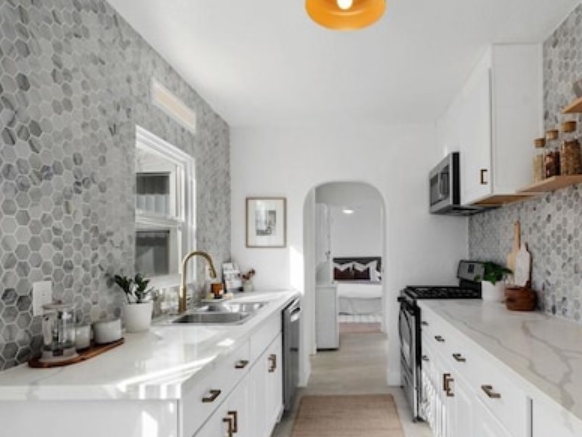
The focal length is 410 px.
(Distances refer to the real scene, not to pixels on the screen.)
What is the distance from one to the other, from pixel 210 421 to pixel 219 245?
233 cm

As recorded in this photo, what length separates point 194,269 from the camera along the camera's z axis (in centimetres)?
322

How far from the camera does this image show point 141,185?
2667mm

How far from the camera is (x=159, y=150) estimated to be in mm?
2774

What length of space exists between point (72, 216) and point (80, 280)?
0.27 m

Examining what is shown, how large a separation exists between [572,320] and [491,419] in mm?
861

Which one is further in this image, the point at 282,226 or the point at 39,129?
the point at 282,226

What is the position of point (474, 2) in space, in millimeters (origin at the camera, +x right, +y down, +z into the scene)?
(906, -1051, 1965)

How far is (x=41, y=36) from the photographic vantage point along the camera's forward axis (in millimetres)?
1728

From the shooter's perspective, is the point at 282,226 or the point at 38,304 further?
the point at 282,226

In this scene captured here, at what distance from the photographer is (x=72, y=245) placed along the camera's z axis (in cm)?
184

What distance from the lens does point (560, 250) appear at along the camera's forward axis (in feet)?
6.65

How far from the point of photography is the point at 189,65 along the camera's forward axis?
9.47ft

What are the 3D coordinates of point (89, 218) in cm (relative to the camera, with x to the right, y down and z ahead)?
(-87, 1, 197)

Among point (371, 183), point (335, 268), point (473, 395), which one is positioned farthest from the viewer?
point (335, 268)

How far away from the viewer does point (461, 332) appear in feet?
5.76

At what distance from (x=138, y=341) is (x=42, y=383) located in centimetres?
58

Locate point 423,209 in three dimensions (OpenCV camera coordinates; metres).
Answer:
(1.32, -0.08, 3.88)

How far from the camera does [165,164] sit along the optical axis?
3.01 m

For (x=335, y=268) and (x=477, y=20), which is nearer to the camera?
(x=477, y=20)

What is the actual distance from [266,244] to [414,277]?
4.89 feet

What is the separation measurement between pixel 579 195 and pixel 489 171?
560 mm

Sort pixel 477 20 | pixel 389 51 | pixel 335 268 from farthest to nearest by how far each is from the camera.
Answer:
pixel 335 268 → pixel 389 51 → pixel 477 20
